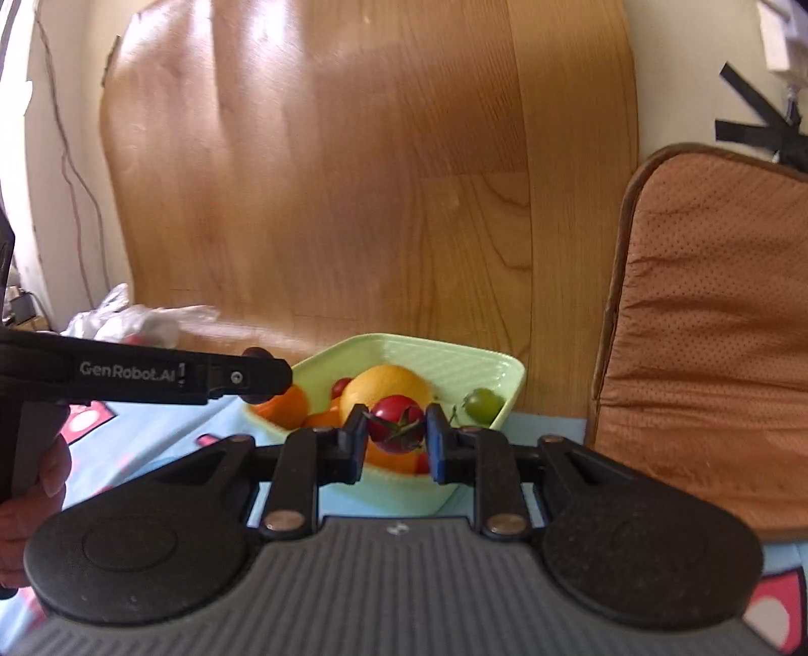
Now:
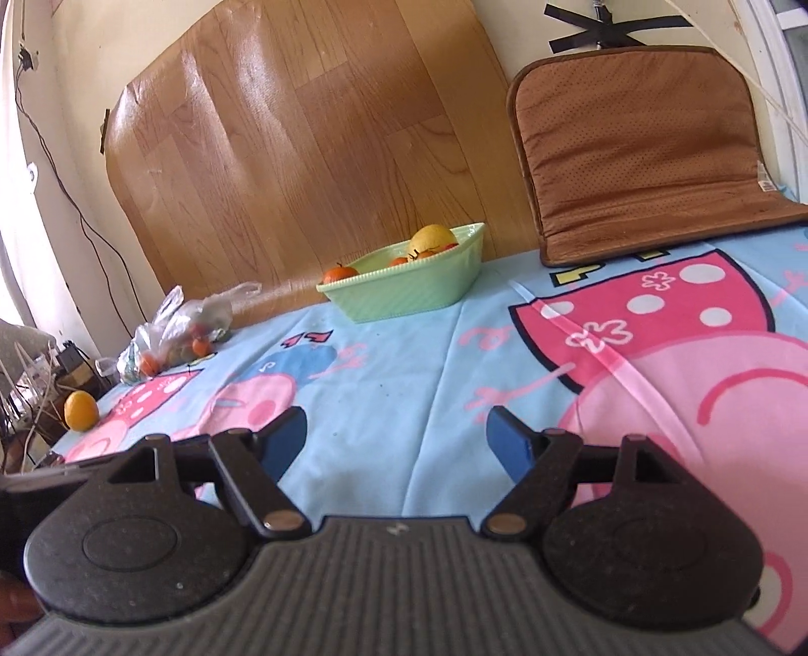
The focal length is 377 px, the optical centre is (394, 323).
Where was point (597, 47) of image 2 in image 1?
[774, 158]
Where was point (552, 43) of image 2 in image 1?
[718, 124]
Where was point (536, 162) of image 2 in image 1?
[633, 299]
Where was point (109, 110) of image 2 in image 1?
[118, 37]
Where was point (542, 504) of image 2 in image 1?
on the gripper
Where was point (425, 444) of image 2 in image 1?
out of view
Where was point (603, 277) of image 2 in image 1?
hidden
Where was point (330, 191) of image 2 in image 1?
[324, 229]
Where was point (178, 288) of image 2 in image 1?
[124, 286]
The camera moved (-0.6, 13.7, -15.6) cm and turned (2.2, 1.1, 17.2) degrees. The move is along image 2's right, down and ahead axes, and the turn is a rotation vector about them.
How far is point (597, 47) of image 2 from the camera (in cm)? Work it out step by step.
Match in image 1: (774, 158)
Lens distortion: too large to triangulate
Depth by eye ≈ 32.5 cm
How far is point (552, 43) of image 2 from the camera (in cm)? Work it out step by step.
Match in image 1: (718, 124)
Lens distortion: too large to triangulate
Depth by eye ≈ 34.6 cm
